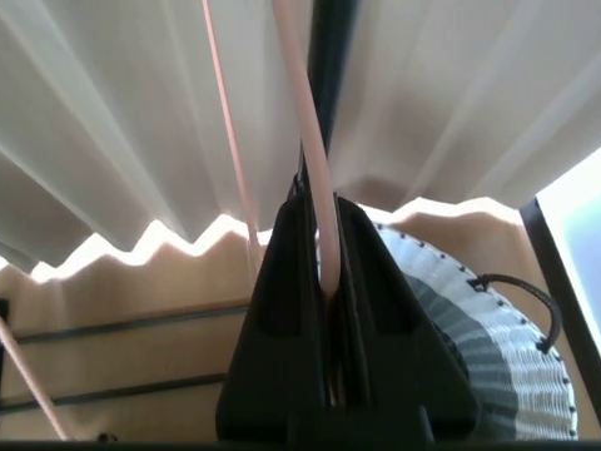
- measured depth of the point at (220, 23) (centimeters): 52
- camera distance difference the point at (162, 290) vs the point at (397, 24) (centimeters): 41
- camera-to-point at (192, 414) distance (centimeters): 95
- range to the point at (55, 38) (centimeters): 49
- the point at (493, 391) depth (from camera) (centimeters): 74
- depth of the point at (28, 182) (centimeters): 75
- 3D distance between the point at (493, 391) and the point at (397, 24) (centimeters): 65
